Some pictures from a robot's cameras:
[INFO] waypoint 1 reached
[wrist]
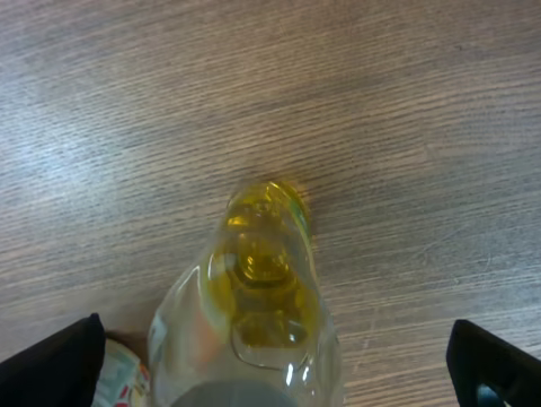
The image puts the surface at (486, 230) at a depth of 20.0 centimeters.
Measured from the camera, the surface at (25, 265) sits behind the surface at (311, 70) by 3.0 centimeters.
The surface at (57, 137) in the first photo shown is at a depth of 20.0 centimeters.
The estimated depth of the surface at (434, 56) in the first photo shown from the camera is 18.2 centimeters.
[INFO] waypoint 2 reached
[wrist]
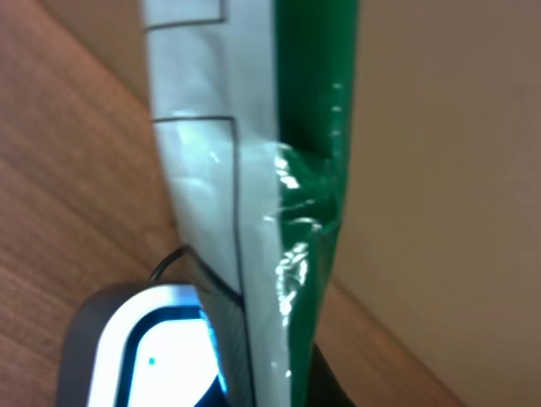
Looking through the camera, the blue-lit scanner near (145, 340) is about 14.3 centimeters away.
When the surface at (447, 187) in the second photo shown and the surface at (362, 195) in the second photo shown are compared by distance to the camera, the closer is the surface at (447, 187) in the second photo shown.
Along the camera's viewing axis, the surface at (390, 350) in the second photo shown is 40.6 centimeters out.
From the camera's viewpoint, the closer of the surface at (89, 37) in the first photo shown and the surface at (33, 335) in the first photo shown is the surface at (89, 37) in the first photo shown.
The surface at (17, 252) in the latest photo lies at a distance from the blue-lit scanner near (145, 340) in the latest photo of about 10.3 centimeters.
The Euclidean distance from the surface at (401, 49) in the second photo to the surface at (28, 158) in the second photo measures 21.1 centimeters.
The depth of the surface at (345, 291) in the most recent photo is 37.6 centimeters.
